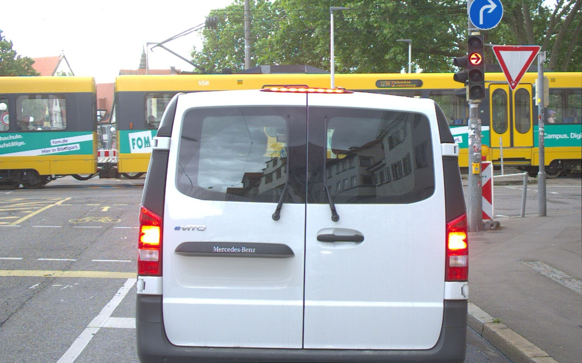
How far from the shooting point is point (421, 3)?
43.1 meters

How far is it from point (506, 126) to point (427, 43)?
1723 cm

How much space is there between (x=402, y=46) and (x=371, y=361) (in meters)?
37.5

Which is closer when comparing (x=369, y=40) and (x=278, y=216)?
(x=278, y=216)

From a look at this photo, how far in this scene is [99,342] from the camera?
8203 mm

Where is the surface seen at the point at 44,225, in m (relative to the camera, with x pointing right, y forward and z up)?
(-4.30, 18.29, -0.83)

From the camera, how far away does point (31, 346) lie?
798 centimetres

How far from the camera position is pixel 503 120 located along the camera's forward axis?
35.7 m

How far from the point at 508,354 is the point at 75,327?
3.64m

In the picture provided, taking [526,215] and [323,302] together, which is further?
[526,215]

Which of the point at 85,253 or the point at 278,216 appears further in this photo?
the point at 85,253

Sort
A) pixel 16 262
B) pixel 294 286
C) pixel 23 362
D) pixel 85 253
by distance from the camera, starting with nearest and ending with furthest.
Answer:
1. pixel 294 286
2. pixel 23 362
3. pixel 16 262
4. pixel 85 253

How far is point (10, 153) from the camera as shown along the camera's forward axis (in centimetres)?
3131

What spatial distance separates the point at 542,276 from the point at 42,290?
566 centimetres

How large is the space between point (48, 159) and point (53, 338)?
78.3ft

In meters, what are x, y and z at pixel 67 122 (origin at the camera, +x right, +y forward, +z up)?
(-6.74, 31.62, 1.66)

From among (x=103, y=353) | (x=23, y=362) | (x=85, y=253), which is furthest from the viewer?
(x=85, y=253)

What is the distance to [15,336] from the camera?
8.39m

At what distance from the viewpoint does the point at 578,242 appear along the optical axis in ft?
51.1

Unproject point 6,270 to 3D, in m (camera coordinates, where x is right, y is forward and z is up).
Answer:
(-3.36, 12.36, -1.10)

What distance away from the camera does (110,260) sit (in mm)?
13513

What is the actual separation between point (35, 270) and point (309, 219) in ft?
25.3

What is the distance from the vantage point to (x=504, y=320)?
9009mm
